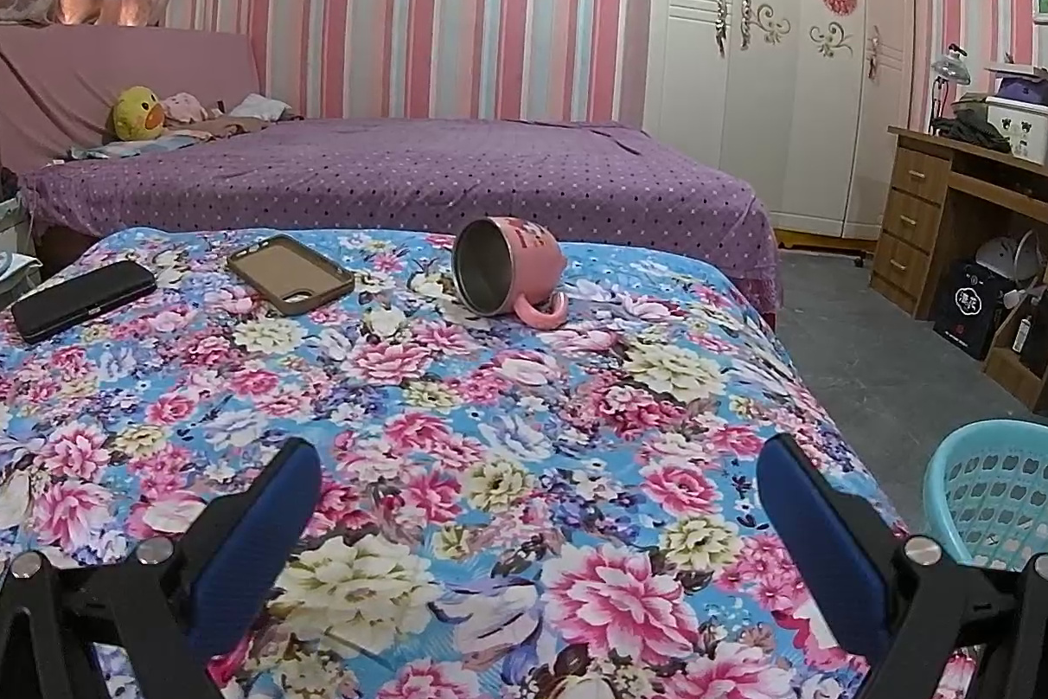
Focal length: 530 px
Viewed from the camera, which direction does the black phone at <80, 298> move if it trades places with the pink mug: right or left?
right
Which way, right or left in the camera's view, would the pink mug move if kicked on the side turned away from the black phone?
left
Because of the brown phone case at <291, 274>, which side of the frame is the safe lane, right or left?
right
